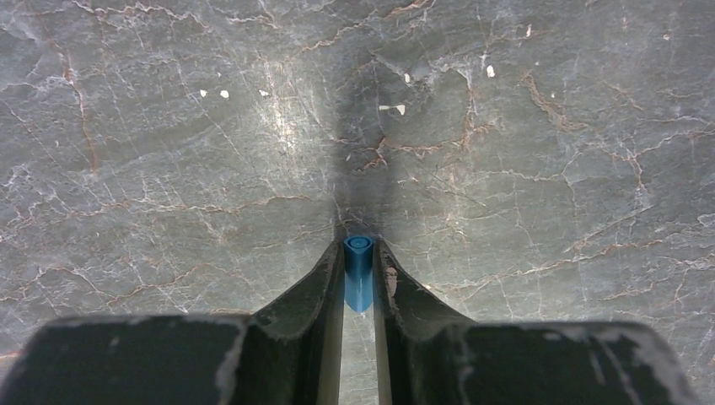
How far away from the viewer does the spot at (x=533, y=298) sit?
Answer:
161 mm
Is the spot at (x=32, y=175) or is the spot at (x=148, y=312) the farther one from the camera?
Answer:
the spot at (x=148, y=312)
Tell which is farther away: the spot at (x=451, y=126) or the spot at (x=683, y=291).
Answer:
the spot at (x=683, y=291)
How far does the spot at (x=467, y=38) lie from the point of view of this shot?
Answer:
115 mm
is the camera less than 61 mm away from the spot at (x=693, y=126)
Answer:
no
